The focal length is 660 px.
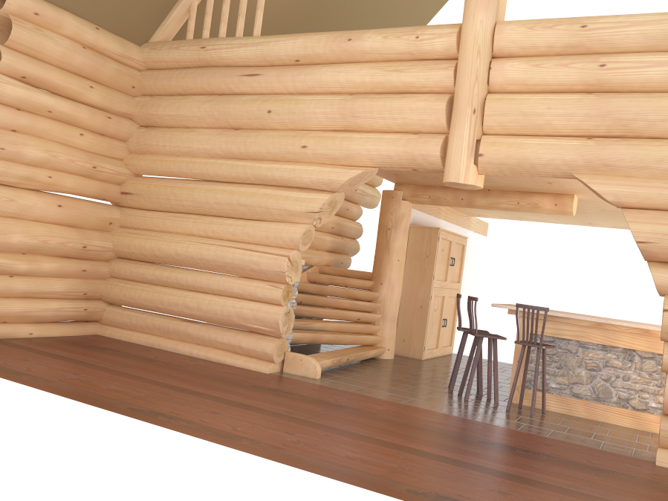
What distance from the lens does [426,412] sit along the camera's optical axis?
7.31 meters

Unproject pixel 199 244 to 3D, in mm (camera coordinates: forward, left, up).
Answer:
(9084, 1860, 87)

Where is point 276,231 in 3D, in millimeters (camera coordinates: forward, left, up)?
(8675, 755, 249)

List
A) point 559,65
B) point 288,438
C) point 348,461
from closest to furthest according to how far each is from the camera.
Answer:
point 348,461
point 288,438
point 559,65

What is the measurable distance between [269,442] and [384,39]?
5.12m

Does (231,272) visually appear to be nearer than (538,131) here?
No

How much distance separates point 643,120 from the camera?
672 cm

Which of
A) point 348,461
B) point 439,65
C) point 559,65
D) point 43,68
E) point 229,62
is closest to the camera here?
point 348,461

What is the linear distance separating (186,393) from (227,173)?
347 centimetres

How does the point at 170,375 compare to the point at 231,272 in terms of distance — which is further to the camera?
the point at 231,272

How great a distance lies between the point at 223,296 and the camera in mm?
8968

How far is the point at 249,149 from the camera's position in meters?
8.89

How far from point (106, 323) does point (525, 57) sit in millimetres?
6910

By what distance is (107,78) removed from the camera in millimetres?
9416

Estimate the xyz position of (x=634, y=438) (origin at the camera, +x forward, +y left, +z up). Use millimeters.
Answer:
(7441, -3388, -2114)

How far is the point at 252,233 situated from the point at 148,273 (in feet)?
5.92

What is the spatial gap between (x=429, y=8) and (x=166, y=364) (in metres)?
9.72

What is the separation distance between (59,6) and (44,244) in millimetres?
3141

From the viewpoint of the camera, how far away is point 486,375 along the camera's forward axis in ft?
35.8

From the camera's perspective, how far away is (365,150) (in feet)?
26.5

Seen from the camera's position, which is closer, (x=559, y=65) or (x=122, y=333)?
(x=559, y=65)

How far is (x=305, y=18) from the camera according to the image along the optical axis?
11863mm

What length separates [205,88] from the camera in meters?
9.45
